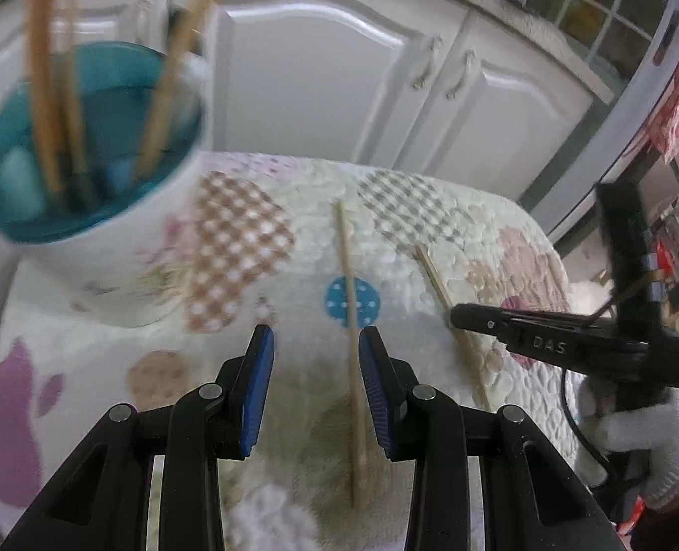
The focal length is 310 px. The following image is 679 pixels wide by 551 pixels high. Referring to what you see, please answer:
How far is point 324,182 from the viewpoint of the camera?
27.5 cm

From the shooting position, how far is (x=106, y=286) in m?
0.106

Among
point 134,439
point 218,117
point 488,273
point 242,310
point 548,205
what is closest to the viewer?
point 134,439

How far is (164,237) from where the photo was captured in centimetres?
11.5

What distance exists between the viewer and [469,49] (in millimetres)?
376

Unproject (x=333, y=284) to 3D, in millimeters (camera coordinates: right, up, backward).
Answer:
(-4, -7, -221)

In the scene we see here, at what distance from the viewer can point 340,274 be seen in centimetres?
22.7

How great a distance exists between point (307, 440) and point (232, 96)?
0.479 m

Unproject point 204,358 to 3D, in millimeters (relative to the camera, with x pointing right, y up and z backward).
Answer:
(-81, -51, -167)

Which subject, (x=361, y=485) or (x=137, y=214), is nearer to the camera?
(x=137, y=214)

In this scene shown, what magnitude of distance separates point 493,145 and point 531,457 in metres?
0.691

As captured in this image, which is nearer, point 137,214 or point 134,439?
point 134,439

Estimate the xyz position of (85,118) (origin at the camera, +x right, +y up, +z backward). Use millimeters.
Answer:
(-144, 89, -111)

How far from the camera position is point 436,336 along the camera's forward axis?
0.732ft

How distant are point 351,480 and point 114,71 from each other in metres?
0.276

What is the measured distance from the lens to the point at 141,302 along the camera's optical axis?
0.450ft

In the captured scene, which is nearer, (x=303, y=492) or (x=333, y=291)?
(x=303, y=492)

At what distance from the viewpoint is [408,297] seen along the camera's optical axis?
235 mm

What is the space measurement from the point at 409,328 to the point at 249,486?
0.503 feet

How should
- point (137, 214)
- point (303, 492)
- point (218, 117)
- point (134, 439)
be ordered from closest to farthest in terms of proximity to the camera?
point (134, 439) < point (137, 214) < point (303, 492) < point (218, 117)

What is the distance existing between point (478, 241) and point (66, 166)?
1.150 ft

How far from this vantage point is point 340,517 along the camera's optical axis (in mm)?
139

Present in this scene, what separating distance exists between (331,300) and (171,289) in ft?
0.351
